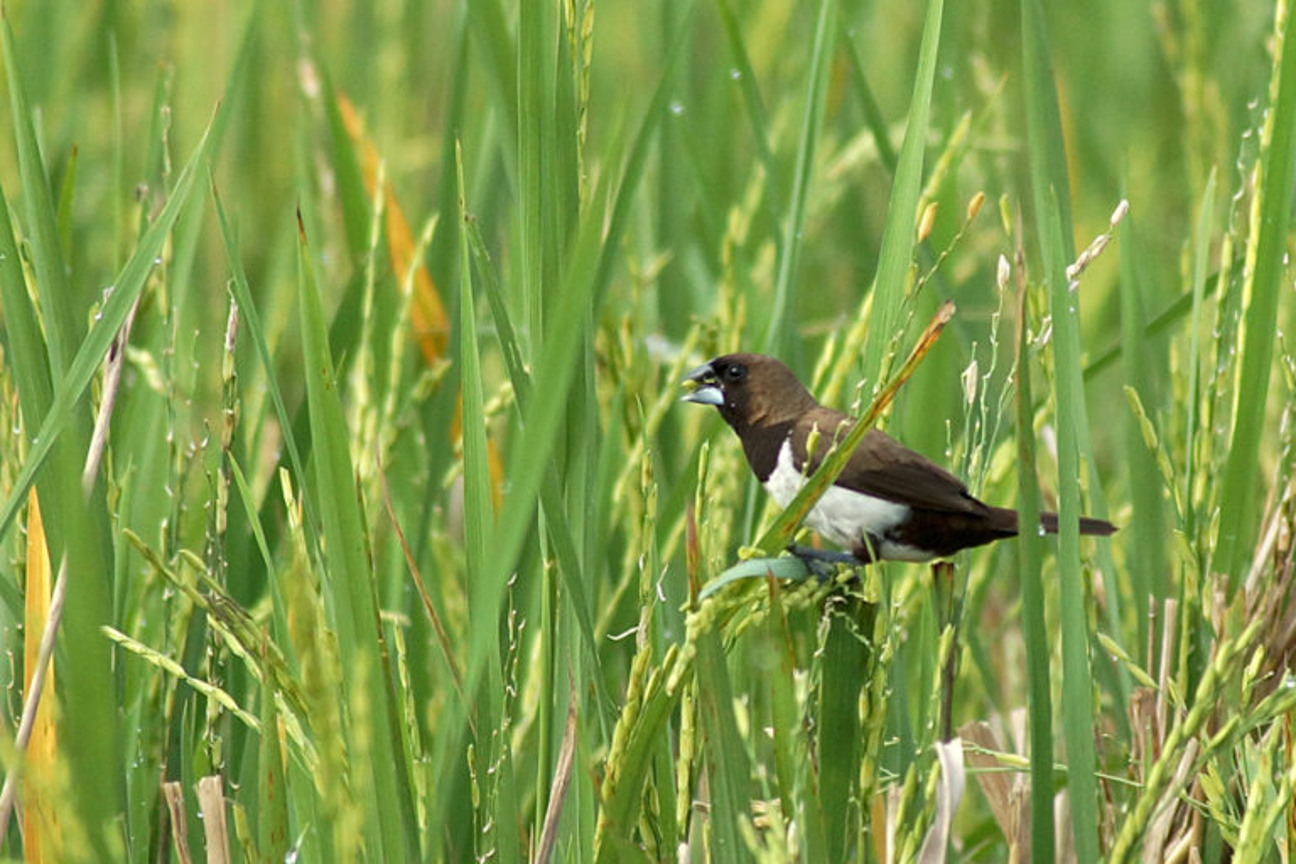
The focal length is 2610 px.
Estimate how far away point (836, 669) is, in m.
0.58
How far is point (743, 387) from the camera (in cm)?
69.4
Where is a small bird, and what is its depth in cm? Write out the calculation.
Location: (866, 486)
Edge pixels: (687, 378), (1109, 534)
Span in the image = √((1109 − 687)² + (534 − 378)²) = 450 px
True span ≈ 11.2 cm
Depth = focal length × true span ÷ span in the image = 2610 × 11.2 ÷ 450 = 65.0 cm
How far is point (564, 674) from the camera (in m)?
0.59
